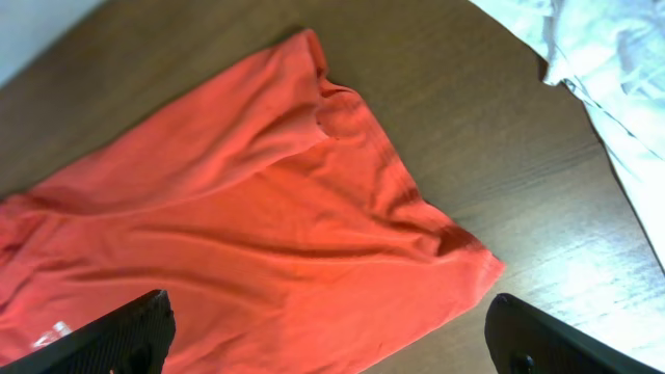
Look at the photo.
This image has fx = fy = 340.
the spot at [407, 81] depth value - 34.8 centimetres.
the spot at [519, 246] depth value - 35.1 centimetres.
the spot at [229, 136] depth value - 38.6 centimetres.
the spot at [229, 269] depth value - 40.8 centimetres.
